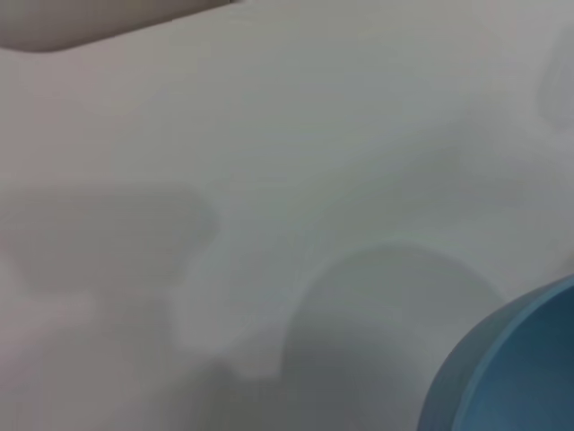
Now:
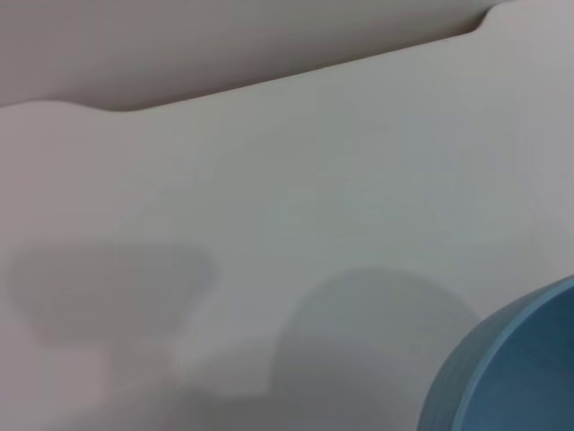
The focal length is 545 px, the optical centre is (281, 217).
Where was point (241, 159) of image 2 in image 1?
[186, 101]
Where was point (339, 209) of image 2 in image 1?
[299, 151]
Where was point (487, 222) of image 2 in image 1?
[460, 155]
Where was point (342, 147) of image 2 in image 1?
[299, 81]
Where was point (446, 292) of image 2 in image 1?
[417, 234]
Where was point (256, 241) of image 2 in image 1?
[207, 193]
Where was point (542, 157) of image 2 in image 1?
[518, 80]
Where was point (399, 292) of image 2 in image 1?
[366, 238]
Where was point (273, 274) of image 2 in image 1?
[227, 228]
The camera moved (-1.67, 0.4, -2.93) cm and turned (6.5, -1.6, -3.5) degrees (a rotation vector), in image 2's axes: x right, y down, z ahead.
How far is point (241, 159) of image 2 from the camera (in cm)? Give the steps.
Match in image 1: (186, 101)
Lens distortion: small
Corrected for the turn = (186, 101) rotated by (-6.5, 1.6, 3.5) degrees = (208, 160)
Disparity in x = 208 - 241 = -33 px
Pixels from centre = 208 - 281 = -73 px
Depth = (focal length * move right - pixels from centre * move ahead) / disparity = (545 * (-1.67) - (-73) * (-2.93)) / (-33) = (-910.15 - 213.89) / (-33) = -1124.04 / (-33) = 34.1 cm
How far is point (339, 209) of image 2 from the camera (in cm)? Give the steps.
Match in image 1: (299, 151)
Lens distortion: small
Corrected for the turn = (299, 151) rotated by (-6.5, 1.6, 3.5) degrees = (316, 215)
Disparity in x = 316 - 339 = -23 px
Pixels from centre = 316 - 281 = 35 px
Depth = (focal length * move right - pixels from centre * move ahead) / disparity = (545 * (-1.67) - 35 * (-2.93)) / (-23) = (-910.15 - (-102.55)) / (-23) = -807.6 / (-23) = 35.1 cm
